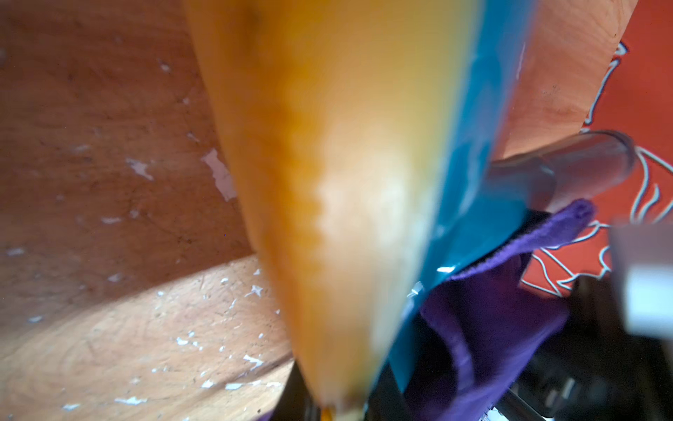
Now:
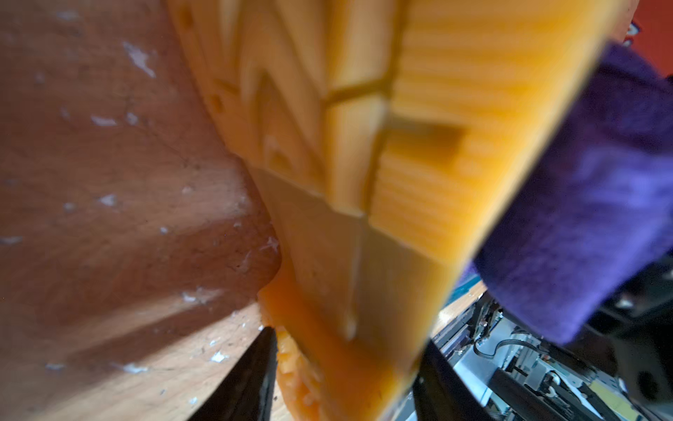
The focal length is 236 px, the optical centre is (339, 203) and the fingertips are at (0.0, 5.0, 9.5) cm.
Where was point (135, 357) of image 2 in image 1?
[136, 393]
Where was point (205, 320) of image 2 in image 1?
[195, 357]
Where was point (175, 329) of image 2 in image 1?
[169, 367]
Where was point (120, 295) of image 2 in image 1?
[124, 347]
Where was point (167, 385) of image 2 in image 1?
[163, 411]
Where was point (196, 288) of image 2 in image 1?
[188, 334]
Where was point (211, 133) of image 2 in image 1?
[201, 213]
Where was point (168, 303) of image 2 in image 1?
[164, 348]
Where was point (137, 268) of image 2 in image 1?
[138, 325]
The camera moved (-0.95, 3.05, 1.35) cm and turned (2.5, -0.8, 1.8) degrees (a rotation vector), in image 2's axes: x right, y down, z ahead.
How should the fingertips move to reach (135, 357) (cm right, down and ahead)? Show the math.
Match in image 1: (136, 393)
Lens distortion: small, but non-square pixels can throw off triangulation
Depth by eye ≈ 8.4 cm
Right of the camera ≈ -7.3 cm
Down from the camera ≈ 5.1 cm
From the fingertips = (right, down, depth) − fingertips = (-7.3, 5.1, 8.4) − (0.0, 5.0, 9.5) = (-7.3, 0.1, -1.1) cm
If I closed now, would that point be between the fingertips? no
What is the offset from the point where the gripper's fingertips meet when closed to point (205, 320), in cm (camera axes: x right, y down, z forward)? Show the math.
Match in image 1: (195, 357)
Lens distortion: small
With the camera's turn undone = (195, 357) rotated by (-2.5, 0.8, -1.8) degrees = (200, 375)
Shift in y = 375 − 320 = 55 px
Pixels from centre = 375 − 203 = 172 px
Depth = (focal length × move down − pixels from centre × move ahead) ÷ shift = (236 × 3.05 − 172 × 1.35) ÷ 55 = (719.8 − 232.2) ÷ 55 = 487.6 ÷ 55 = 8.9 cm
Right of the camera ≈ -5.1 cm
Down from the camera ≈ 4.1 cm
From the fingertips = (right, down, depth) − fingertips = (-5.1, 4.1, 8.9) − (0.0, 5.0, 9.5) = (-5.1, -0.9, -0.6) cm
If I closed now, would that point be between the fingertips? no
